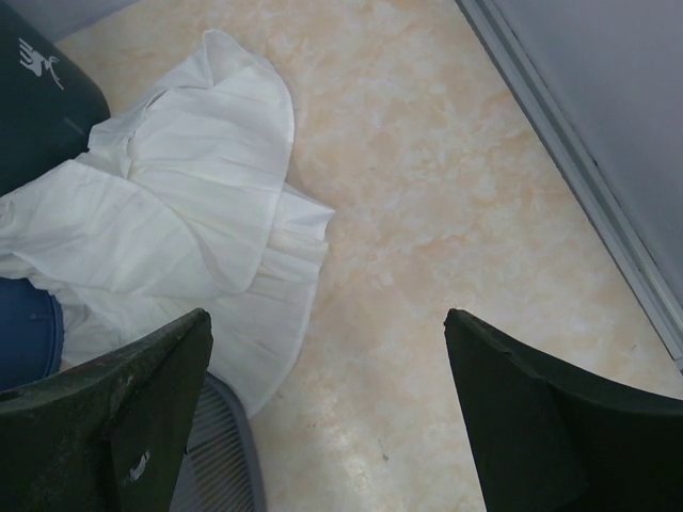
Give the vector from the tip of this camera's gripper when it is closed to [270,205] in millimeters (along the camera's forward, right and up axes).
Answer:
(237, -62, 70)

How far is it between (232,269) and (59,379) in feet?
1.079

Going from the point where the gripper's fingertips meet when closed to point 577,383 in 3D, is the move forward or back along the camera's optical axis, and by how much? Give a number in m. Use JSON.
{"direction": "back", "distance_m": 0.067}

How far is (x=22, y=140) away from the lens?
1.292 ft

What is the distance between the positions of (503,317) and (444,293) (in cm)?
6.1

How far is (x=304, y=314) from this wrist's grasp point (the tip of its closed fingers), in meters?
0.283

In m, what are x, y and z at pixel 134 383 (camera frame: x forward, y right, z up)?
(0.091, -0.045, -0.027)

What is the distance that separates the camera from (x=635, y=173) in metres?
0.394

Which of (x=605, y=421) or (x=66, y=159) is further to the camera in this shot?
(x=66, y=159)

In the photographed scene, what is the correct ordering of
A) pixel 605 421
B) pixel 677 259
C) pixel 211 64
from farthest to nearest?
pixel 211 64 > pixel 677 259 > pixel 605 421

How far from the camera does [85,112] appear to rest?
45.7 centimetres

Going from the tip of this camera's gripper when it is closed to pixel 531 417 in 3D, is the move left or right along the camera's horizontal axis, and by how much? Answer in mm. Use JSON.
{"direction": "right", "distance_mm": 43}

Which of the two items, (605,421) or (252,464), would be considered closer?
(605,421)

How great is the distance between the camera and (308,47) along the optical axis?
491 mm

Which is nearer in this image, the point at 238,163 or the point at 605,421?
the point at 605,421

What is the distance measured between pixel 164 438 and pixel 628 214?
18.10 inches

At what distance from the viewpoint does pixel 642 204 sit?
0.400 m

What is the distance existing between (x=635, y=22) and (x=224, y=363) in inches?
18.39

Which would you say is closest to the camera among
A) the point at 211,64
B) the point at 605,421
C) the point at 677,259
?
the point at 605,421

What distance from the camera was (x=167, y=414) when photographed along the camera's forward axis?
0.355 ft

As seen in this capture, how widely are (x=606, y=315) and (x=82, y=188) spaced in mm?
531

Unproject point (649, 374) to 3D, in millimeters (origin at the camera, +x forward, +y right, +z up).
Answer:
(388, 289, -108)

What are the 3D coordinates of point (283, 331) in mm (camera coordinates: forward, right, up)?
(424, -59, -73)

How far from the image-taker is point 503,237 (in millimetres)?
426

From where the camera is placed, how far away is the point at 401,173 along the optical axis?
1.477ft

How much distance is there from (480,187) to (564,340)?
0.568ft

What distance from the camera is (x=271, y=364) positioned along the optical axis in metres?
0.421
